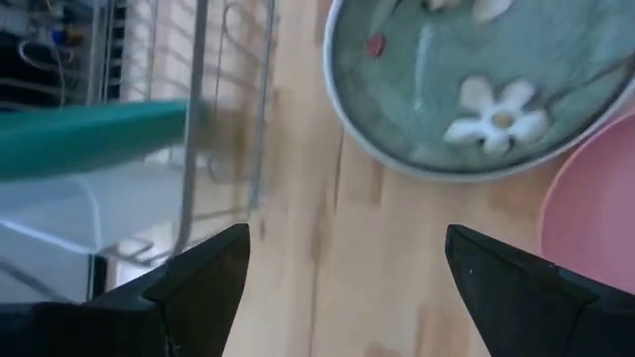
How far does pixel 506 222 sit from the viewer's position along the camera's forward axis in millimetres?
250

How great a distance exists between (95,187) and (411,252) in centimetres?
26.7

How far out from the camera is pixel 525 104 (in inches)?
9.00

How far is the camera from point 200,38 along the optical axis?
21.3cm

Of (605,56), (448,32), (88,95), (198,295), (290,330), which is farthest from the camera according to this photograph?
(88,95)

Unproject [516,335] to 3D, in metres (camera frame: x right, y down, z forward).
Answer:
(0.046, 0.036, 0.074)

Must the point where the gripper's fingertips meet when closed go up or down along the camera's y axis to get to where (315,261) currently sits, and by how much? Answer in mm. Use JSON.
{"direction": "down", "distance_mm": 62}

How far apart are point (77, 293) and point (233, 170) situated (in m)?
0.341

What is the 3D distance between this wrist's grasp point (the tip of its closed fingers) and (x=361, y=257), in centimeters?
20.4

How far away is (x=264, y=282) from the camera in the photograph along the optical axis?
1.161ft

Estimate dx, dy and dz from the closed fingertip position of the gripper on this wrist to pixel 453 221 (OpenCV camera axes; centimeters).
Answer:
(10.1, 1.4, 15.8)

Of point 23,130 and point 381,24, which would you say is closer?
point 23,130

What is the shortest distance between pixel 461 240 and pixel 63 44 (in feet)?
1.893

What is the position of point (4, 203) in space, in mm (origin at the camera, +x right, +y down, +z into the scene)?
(-328, 23, 331)

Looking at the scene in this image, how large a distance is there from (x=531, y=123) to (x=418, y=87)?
0.087 metres

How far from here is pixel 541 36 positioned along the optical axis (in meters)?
0.226

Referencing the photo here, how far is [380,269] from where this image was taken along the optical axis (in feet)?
0.971

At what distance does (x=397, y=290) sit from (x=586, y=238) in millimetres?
147

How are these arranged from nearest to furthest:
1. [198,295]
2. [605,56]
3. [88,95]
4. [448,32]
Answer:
[198,295] → [605,56] → [448,32] → [88,95]

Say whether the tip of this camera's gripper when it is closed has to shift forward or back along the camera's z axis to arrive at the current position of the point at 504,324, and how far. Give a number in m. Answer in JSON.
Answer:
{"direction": "back", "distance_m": 0.032}

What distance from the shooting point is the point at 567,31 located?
0.218 meters

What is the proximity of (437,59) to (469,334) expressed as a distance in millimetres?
227

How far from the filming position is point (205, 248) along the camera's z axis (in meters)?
0.082

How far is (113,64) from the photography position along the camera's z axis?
1.492 ft

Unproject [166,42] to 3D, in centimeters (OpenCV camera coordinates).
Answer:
(-20.3, -18.4, 42.0)

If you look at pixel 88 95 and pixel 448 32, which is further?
pixel 88 95

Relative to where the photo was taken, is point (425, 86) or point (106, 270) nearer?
point (425, 86)
